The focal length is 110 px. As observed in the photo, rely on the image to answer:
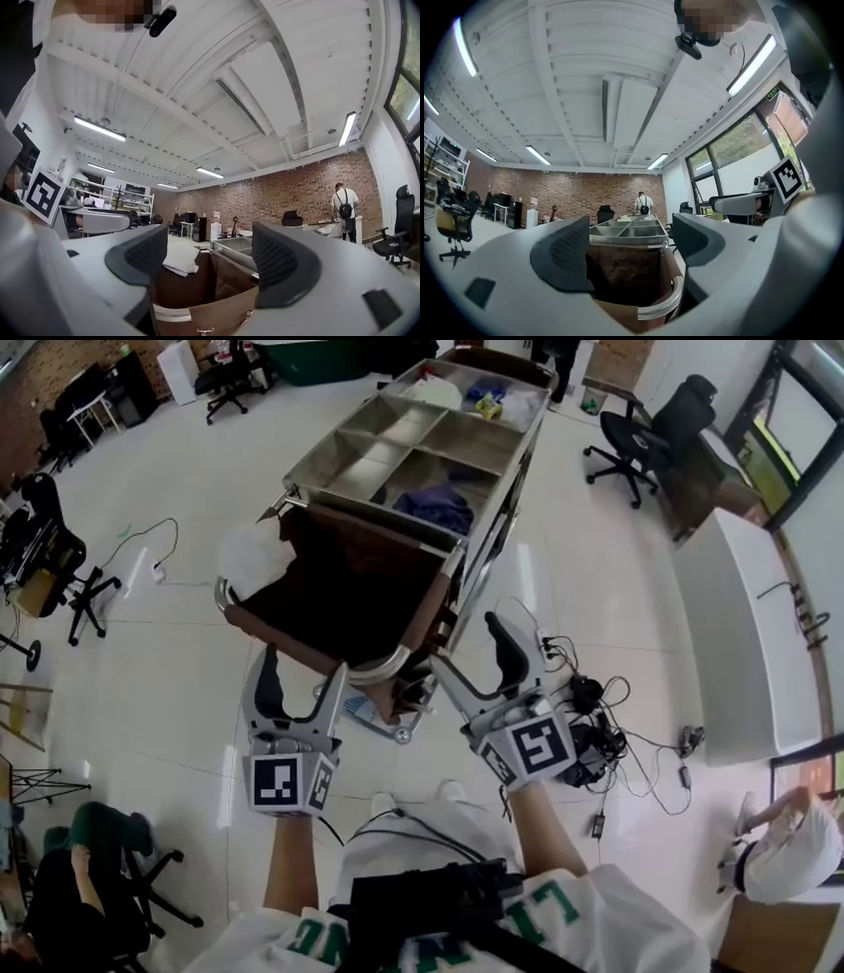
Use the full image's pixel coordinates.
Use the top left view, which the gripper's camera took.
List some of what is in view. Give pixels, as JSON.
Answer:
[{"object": "cloth", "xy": [181, 261]}]

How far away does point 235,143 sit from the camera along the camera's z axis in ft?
9.105

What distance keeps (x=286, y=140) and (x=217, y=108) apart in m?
1.587

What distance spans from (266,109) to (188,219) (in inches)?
200.90

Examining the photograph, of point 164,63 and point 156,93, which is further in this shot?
point 156,93

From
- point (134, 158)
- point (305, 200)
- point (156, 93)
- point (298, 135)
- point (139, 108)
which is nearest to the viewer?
point (156, 93)

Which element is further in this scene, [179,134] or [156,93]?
[179,134]

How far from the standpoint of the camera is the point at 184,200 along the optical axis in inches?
246.90

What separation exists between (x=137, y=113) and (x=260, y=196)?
4.067 meters

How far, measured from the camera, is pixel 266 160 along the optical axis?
137.32 inches

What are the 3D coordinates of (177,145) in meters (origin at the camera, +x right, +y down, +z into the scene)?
(-0.850, -0.593, 2.928)

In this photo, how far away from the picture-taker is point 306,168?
277.9 cm

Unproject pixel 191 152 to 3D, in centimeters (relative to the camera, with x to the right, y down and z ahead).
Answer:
(-53.0, -45.1, 325.3)

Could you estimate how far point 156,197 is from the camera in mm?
5386

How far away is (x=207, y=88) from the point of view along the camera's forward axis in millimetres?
1473

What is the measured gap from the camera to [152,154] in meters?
3.369

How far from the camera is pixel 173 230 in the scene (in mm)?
5299

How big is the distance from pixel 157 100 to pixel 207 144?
5.266ft
